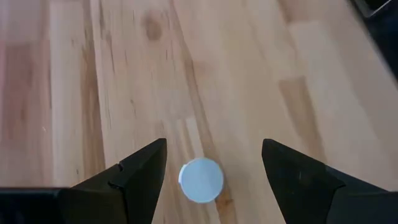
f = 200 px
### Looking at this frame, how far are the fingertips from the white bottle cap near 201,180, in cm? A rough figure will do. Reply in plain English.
The white bottle cap near 201,180 is located 3 centimetres from the end effector's fingertips.

